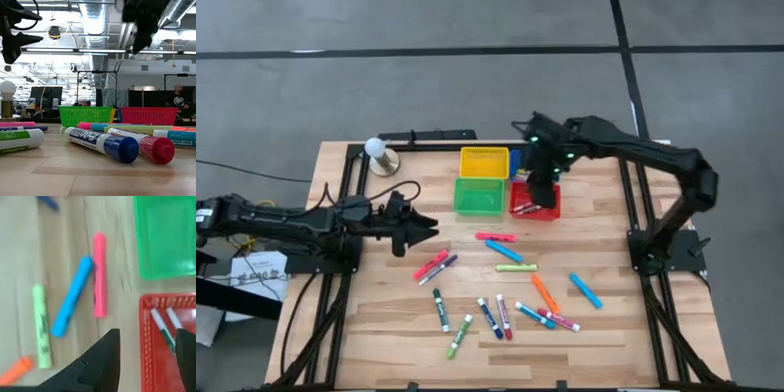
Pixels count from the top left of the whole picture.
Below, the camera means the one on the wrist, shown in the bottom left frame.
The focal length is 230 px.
(1) Of the surface at (84, 245) and the surface at (168, 376), which sits deeper in the scene? Answer in JSON.
Solution: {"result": "surface at (84, 245)"}
(2) How far from the camera would you say the surface at (85, 283) is, in centimeters? Answer in JSON.
Solution: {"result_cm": 34.1}
(3) distance from camera to the surface at (137, 299), in centimeters? Answer in JSON.
Solution: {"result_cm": 32.2}
(4) What's the camera depth reading for the surface at (40, 348), in centimeters? Answer in JSON.
Solution: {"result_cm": 32.9}
(5) How far is the surface at (137, 299) to the surface at (84, 245), in centimeters? Answer in JSON.
Solution: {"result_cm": 11.3}
